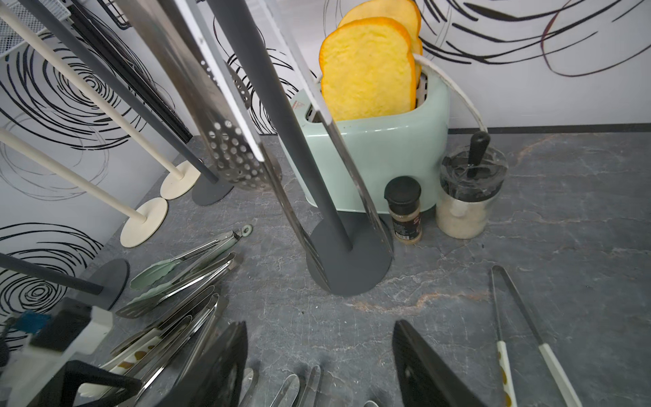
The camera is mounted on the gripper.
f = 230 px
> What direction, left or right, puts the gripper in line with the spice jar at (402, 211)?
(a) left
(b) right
b
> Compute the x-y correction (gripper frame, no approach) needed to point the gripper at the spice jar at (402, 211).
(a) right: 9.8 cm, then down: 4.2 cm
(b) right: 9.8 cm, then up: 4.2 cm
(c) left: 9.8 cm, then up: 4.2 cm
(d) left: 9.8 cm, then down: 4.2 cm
a
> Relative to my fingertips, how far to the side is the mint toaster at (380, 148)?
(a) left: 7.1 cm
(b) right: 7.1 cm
b
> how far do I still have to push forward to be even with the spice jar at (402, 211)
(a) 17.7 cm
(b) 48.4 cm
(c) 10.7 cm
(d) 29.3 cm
a
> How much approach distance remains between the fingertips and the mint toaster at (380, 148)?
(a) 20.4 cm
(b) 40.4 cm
a
